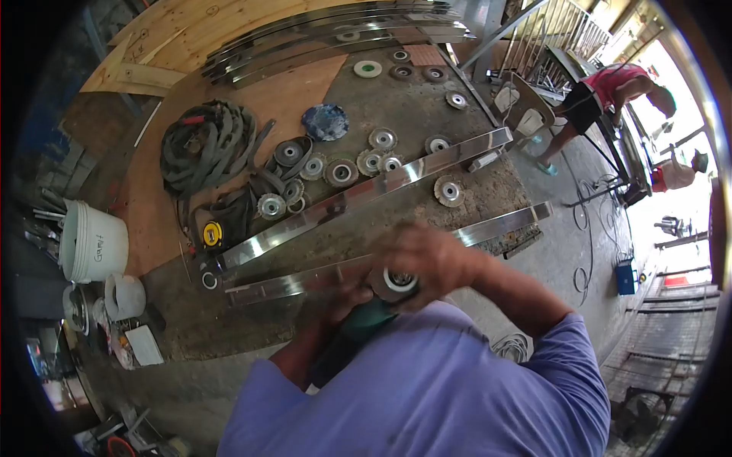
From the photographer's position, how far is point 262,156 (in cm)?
61.3

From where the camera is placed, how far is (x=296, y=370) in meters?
0.329

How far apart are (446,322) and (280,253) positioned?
0.447 meters

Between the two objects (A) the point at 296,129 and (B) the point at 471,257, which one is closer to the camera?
(B) the point at 471,257

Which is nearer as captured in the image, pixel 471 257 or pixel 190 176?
pixel 471 257

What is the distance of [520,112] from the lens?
968 mm

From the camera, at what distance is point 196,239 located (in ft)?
1.869

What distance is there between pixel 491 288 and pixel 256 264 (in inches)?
21.57

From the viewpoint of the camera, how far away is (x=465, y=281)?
29.9cm

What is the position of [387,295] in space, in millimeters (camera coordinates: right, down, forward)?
(23, 90, 328)

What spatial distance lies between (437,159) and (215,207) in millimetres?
2239

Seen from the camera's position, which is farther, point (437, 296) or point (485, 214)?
point (485, 214)

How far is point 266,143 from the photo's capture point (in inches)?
24.47

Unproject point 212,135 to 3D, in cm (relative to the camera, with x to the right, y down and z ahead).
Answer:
(-44.7, -27.2, 50.9)

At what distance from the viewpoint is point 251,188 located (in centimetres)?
55.7

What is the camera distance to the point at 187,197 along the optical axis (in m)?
0.563

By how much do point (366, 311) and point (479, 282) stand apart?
174 millimetres

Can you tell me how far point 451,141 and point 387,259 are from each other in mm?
522

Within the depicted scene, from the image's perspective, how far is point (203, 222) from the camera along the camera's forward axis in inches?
22.52

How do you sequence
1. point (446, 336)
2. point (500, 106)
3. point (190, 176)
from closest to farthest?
point (446, 336)
point (190, 176)
point (500, 106)

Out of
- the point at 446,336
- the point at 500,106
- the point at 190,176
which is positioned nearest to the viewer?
the point at 446,336

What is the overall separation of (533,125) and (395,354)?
164.0 centimetres

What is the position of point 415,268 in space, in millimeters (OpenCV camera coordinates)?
(56, 45, 293)
